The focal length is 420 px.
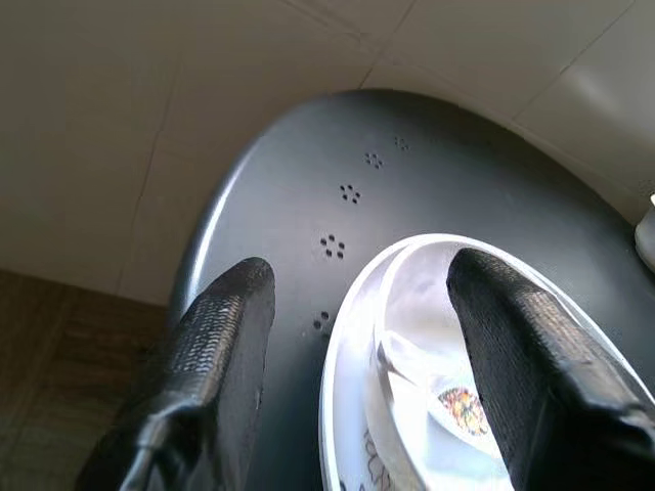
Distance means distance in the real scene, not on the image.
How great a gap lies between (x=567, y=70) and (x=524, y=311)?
489mm

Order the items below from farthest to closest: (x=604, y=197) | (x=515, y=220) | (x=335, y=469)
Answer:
(x=604, y=197) → (x=515, y=220) → (x=335, y=469)

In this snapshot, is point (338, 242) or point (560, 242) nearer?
point (338, 242)

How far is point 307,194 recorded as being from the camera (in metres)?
0.247

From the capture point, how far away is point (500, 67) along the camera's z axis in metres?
0.445

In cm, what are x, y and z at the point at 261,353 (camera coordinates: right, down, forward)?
(-1.3, 2.3, 8.4)

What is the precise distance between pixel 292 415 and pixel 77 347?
80.3 centimetres

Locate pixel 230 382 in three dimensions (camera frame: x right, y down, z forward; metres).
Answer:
(-0.015, 0.021, 0.062)

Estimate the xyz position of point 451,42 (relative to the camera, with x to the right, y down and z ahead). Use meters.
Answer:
(0.128, -0.205, 0.423)

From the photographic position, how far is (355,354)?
6.08 inches

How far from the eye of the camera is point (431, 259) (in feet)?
0.610

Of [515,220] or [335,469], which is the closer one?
[335,469]

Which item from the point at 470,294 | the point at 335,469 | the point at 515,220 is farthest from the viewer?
the point at 515,220

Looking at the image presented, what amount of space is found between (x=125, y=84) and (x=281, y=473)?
45.8 centimetres

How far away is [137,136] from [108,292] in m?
0.452

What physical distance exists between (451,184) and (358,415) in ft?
0.799

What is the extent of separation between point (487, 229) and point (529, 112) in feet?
0.811

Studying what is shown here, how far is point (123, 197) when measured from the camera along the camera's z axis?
0.601m

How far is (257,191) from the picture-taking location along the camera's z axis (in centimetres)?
23.0

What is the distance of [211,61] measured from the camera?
438 mm

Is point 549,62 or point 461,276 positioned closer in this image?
point 461,276

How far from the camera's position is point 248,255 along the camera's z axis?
0.200 metres

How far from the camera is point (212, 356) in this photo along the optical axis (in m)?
0.061
